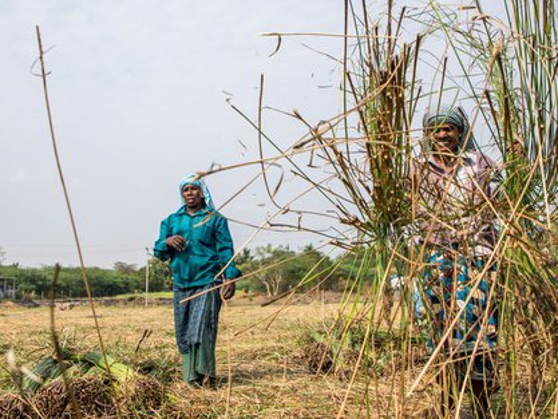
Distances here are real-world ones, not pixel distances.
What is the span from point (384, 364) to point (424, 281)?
1.33ft

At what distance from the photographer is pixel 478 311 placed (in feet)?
6.25

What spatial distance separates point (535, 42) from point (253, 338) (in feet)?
23.8

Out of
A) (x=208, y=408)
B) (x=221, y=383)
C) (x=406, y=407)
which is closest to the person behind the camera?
(x=406, y=407)

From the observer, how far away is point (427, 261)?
2.02m

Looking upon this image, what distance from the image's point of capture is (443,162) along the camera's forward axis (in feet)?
6.80

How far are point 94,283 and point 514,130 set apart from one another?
44.1 meters

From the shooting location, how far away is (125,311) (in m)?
21.8

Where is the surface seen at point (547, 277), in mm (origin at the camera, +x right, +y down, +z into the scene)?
(806, 203, 1873)

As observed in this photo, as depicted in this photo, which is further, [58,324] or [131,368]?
[58,324]

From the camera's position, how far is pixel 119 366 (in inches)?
162

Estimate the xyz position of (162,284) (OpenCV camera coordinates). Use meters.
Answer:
(-9.30, 5.95, 49.49)

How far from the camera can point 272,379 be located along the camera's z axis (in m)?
5.18

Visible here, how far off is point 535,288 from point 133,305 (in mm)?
26359

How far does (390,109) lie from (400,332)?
70 centimetres

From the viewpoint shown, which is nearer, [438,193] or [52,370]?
[438,193]

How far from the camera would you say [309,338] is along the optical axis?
20.8ft

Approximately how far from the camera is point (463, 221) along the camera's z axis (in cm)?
195

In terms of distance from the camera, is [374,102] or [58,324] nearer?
[374,102]

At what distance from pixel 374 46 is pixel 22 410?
259 centimetres

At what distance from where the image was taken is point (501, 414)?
3.39 meters

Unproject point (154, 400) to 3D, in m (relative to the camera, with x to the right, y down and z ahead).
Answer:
(-0.74, 1.13, 3.71)

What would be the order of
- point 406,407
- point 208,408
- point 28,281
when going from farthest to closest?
point 28,281 → point 208,408 → point 406,407
